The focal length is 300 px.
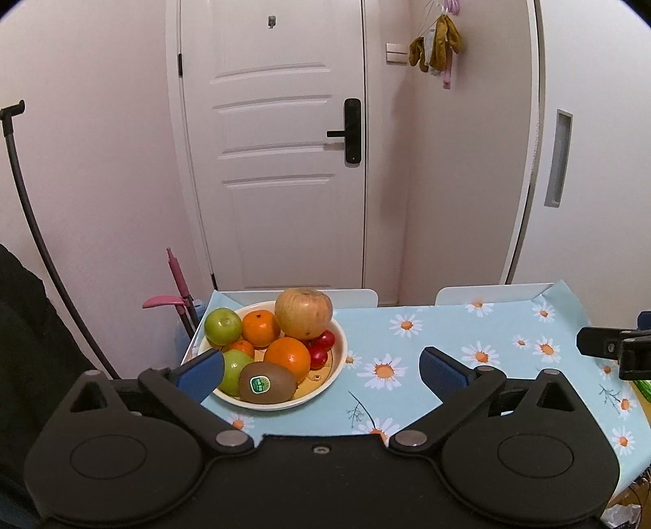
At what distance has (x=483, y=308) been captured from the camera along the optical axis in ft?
1.60

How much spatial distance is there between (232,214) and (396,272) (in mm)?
839

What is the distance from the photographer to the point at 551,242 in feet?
1.68

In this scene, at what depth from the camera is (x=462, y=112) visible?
2.117 ft

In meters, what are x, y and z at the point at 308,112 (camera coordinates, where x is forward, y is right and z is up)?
(1.084, -0.056, 0.681)

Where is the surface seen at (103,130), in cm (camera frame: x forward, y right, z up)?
(65.3, -66.0, 45.5)

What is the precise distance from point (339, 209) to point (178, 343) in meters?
0.87

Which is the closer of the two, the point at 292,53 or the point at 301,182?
the point at 292,53

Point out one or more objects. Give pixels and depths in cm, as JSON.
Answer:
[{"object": "kiwi", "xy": [267, 383], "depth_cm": 30.6}, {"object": "cream bowl", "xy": [332, 377], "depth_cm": 34.4}, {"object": "large apple", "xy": [303, 313], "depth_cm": 36.1}]

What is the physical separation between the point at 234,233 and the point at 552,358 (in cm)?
131.6

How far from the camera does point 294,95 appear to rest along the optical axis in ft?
3.43

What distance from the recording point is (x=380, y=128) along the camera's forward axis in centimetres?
111.3

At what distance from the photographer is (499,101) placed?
462 millimetres

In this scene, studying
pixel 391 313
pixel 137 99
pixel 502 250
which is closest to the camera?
pixel 391 313

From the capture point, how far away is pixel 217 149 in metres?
1.16

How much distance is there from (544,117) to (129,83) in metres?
1.18

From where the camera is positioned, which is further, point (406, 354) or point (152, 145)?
point (152, 145)

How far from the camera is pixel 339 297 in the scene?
1.624 ft
